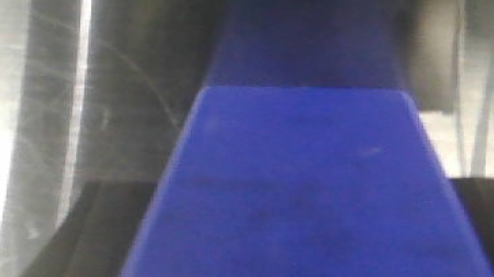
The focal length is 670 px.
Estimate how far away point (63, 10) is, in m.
0.14
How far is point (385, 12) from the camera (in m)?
0.14
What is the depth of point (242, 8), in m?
0.14
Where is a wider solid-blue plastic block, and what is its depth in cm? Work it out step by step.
Location: (306, 255)
Opposite edges: (136, 238), (475, 238)
Size in pixels = 475 - 136 = 339 px
True size ≈ 3.8 cm
Depth = focal length × true size / size in pixels = 670 × 3.8 / 339 = 7.5 cm
